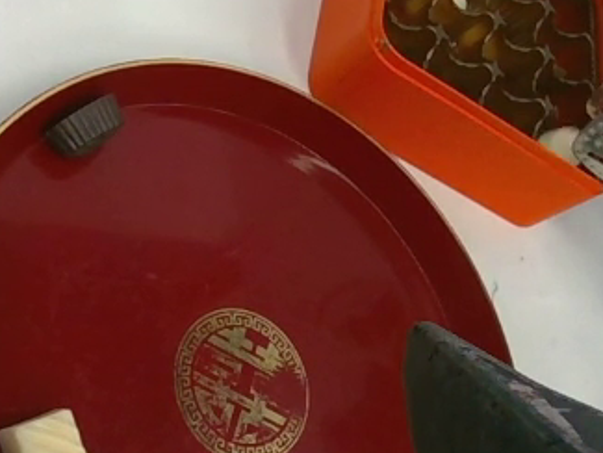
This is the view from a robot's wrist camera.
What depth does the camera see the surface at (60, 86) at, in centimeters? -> 32
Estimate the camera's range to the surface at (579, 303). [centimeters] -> 53
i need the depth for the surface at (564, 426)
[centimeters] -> 10
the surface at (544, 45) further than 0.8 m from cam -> nope
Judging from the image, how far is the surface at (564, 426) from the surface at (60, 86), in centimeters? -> 27
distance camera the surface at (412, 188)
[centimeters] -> 44
